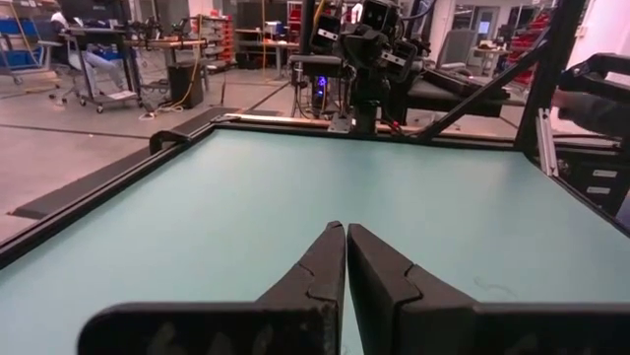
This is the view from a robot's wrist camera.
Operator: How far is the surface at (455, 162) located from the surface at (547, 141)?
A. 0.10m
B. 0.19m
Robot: B
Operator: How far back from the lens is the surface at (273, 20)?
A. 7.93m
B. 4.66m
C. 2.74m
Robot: B
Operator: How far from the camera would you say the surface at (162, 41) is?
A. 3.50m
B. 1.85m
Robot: A
